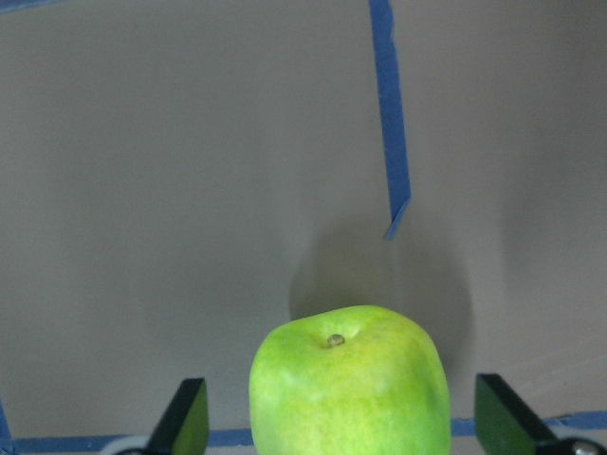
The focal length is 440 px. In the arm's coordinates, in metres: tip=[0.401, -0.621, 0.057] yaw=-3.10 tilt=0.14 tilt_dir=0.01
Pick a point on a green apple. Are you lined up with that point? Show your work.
Green apple: at (346, 381)
Spot straight below the gripper: (338, 386)
Offset right in the picture ≈ 0.003 m
Offset up in the picture ≈ 0.001 m
Picture right, in the arm's axes = (cos(yaw), sin(yaw)) = (cos(-3.10), sin(-3.10)) = (-0.999, -0.042)
Picture up, in the arm's axes = (-sin(yaw), cos(yaw)) = (0.042, -0.999)
Move = offset right × picture right + offset up × picture up = 0.003 × (-0.999, -0.042) + 0.001 × (0.042, -0.999) = (-0.003, -0.001) m
Goal = tip + move = (0.401, -0.621) + (-0.003, -0.001) = (0.398, -0.622) m
Distance to move = √((-0.003)² + (-0.001)²) = 0.003 m
Lined up (within 0.02 m)? 0.003 < 0.02, so yes
